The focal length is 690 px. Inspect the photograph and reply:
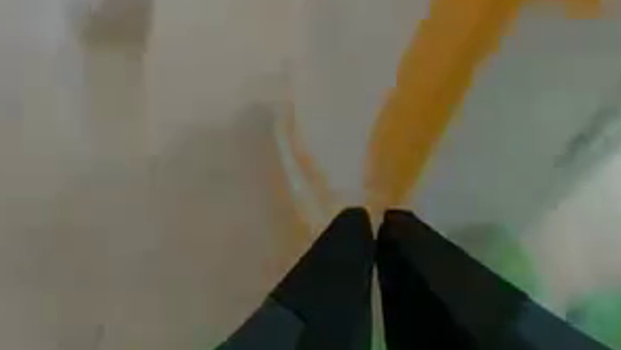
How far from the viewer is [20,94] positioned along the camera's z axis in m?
0.211

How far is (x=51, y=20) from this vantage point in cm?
22.7

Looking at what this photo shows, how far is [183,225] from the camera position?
199mm

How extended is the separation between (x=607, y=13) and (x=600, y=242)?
146 mm

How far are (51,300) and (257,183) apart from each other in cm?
6.5

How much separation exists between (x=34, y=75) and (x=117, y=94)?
26mm

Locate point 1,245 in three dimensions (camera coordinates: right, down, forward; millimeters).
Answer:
(-83, 18, 187)

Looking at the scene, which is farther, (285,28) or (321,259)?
(285,28)

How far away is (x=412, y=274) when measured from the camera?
0.082 meters

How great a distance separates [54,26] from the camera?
22.6 centimetres

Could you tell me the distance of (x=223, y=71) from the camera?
0.753ft

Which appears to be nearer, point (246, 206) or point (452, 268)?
point (452, 268)

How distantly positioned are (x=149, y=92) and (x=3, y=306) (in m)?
0.077

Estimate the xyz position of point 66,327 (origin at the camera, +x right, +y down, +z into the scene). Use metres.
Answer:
(-0.062, 0.039, 0.179)

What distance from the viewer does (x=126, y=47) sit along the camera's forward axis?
227 millimetres

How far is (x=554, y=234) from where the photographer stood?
0.221m

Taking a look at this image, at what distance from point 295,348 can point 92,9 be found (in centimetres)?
19.6

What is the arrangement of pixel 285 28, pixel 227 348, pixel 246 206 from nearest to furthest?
pixel 227 348 → pixel 246 206 → pixel 285 28

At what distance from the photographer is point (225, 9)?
0.243 meters

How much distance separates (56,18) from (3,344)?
0.356ft

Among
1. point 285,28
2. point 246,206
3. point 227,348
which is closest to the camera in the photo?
point 227,348

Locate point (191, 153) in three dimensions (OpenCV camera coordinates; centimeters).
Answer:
(-3.6, -0.7, 21.1)

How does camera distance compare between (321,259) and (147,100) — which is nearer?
(321,259)
